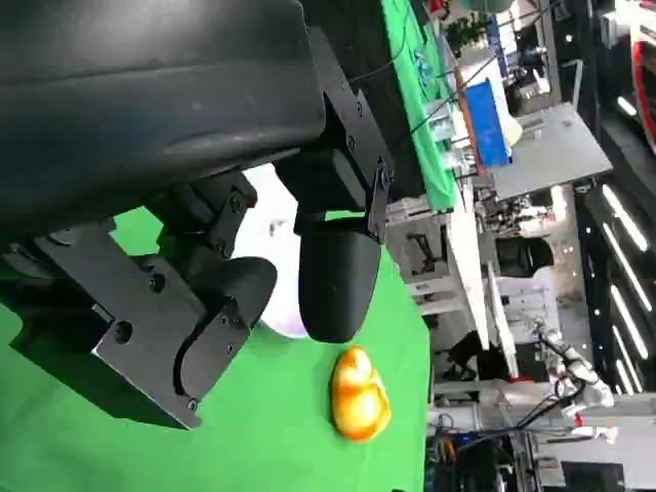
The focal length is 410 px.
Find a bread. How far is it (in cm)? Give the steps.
Location: (358, 392)
Endpoints: (339, 356), (371, 437)
Apparent size = sqrt((371 - 339)^2 + (437 - 356)^2) = 87 px
Physical size ≈ 9.6 cm
Depth = focal length * physical size / apparent size = 410 * 9.6 / 87 = 45.2 cm
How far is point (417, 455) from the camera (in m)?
0.651
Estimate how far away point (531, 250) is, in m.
3.211
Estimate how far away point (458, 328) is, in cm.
371.8
